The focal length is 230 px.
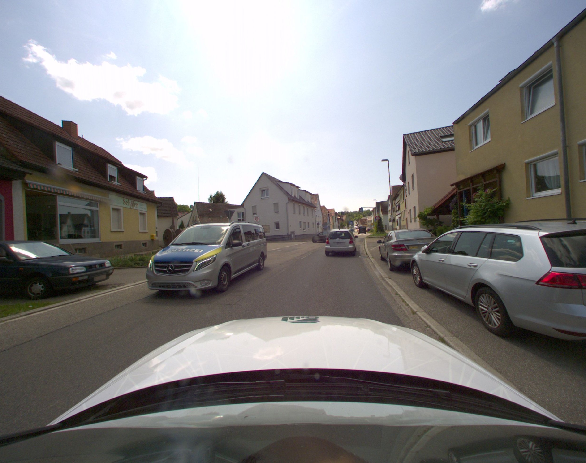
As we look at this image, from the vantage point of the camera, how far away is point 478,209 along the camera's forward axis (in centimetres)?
971

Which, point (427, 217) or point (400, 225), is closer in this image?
point (427, 217)

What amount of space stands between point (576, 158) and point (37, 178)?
21114 millimetres

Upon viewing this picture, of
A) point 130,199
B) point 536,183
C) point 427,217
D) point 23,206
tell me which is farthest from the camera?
point 130,199

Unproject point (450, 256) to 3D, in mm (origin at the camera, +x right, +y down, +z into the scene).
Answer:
(2834, 446, 4089)

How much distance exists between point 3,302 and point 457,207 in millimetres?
17428

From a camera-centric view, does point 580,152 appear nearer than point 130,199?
Yes

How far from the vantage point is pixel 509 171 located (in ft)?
28.9

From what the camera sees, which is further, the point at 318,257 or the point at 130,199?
the point at 130,199

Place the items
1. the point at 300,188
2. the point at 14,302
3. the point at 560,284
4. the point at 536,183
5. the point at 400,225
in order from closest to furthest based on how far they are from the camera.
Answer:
the point at 560,284 → the point at 14,302 → the point at 536,183 → the point at 300,188 → the point at 400,225

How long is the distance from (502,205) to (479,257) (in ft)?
26.7

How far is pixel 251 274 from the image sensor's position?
828 cm

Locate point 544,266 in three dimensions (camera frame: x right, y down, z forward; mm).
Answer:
(2684, 373, 2406)

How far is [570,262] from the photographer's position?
94.2 inches

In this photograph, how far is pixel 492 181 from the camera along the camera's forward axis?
9.56 m

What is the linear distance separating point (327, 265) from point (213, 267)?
5.51m

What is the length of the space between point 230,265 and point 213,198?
73207 millimetres

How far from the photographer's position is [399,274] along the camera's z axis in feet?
24.1

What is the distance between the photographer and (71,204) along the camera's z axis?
13.1 meters

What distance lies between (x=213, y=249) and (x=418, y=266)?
5.24 meters

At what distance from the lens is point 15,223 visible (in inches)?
404

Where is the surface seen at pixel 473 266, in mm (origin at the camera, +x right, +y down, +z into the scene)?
(2720, 521, 3406)

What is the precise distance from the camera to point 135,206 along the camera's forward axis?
1935 cm
